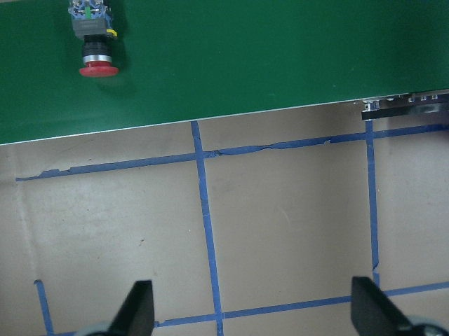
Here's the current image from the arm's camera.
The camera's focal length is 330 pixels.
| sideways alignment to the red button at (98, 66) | 14.5 centimetres left |
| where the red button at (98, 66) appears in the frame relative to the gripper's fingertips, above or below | above |
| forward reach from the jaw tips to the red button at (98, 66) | 19.5 centimetres |
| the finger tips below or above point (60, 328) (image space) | above |
